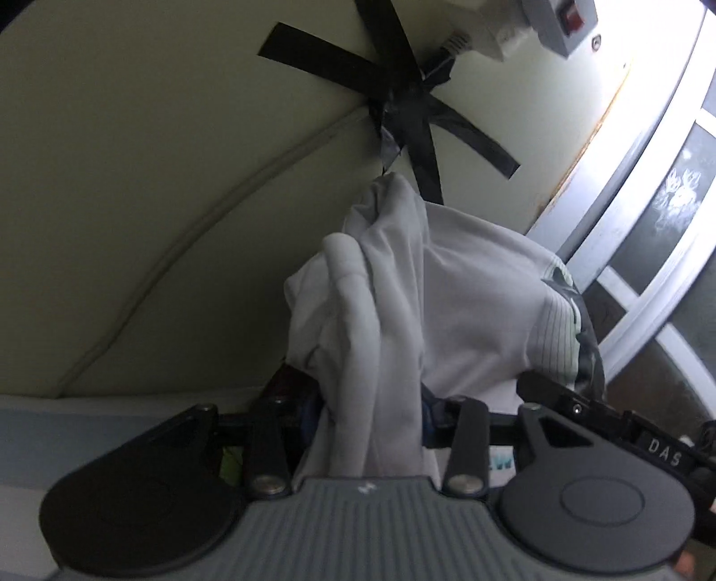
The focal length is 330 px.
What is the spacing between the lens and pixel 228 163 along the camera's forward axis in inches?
5.32

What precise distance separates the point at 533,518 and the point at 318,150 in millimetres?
170

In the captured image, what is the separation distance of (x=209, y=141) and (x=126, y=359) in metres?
0.148

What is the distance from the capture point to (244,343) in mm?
225

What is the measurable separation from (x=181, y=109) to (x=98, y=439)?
0.202m

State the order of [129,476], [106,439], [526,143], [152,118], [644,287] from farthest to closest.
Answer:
[644,287] > [526,143] > [106,439] > [152,118] > [129,476]

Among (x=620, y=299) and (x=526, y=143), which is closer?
(x=526, y=143)

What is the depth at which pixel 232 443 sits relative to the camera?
0.085m

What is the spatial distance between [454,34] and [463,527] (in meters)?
0.206

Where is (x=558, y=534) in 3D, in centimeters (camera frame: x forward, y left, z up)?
(4.1, -3.4, -4.0)

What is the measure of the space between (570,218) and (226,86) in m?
0.343

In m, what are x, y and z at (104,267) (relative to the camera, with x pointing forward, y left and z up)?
(0.131, 0.133, 0.020)

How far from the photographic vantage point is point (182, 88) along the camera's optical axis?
0.324 feet

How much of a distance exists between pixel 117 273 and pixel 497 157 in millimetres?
260

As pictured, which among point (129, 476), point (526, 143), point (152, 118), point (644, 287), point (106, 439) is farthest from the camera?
point (644, 287)

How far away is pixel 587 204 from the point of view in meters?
0.291

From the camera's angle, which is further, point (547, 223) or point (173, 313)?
point (547, 223)

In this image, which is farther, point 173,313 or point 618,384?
point 618,384

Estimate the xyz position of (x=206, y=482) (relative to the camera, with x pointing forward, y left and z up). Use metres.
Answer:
(0.056, 0.033, -0.036)

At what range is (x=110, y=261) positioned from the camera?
13.0cm

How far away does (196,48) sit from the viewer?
0.089 metres

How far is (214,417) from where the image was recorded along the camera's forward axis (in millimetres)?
84

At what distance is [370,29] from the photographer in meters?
0.115
